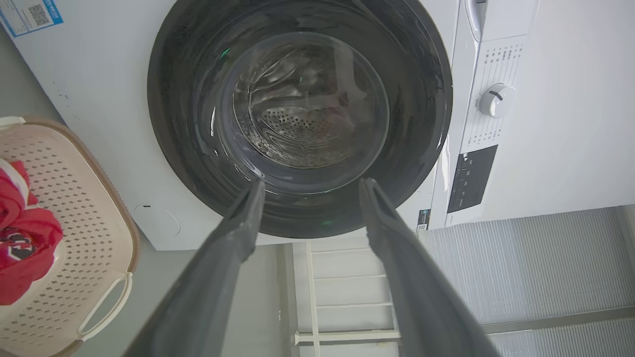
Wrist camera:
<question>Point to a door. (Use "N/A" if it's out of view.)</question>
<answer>[299, 114]</answer>
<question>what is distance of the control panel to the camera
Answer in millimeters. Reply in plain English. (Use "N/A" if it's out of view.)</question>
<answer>Looks like 509 millimetres.</answer>
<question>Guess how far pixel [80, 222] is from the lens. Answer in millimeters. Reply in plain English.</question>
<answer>Roughly 425 millimetres.</answer>
